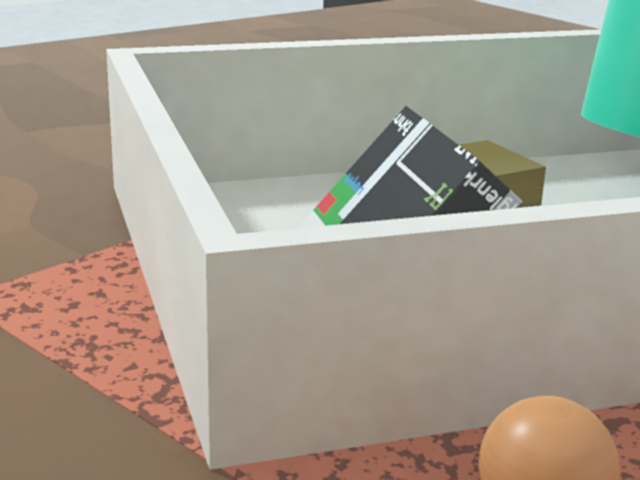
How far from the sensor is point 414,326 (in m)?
0.328

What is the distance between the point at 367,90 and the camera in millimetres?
562

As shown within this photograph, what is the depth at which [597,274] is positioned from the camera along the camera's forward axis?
1.119 feet

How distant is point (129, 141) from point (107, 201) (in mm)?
83

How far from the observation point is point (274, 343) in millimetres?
315

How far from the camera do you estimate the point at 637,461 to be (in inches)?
13.24

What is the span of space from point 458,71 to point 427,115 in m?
0.030

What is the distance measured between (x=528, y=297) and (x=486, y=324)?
0.016 metres

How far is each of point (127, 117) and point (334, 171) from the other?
150mm

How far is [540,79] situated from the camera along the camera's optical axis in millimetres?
591

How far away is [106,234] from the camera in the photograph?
1.629 ft

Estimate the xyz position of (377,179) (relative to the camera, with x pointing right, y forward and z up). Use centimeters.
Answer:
(2.4, 42.5, 2.5)

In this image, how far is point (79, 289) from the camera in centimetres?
44.0

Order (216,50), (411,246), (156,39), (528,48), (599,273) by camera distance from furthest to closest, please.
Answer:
1. (156,39)
2. (528,48)
3. (216,50)
4. (599,273)
5. (411,246)

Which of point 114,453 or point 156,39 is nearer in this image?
point 114,453

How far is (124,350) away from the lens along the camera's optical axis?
0.394 m

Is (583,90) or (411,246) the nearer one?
(411,246)

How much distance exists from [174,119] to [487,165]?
164 millimetres

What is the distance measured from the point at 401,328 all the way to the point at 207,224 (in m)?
0.069

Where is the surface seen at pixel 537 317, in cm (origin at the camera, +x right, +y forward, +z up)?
(7.2, 34.1, -2.6)

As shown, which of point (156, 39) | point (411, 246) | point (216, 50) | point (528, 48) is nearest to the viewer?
point (411, 246)

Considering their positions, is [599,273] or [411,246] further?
[599,273]

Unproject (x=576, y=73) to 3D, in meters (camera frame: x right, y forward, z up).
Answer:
(0.148, 0.596, 0.096)
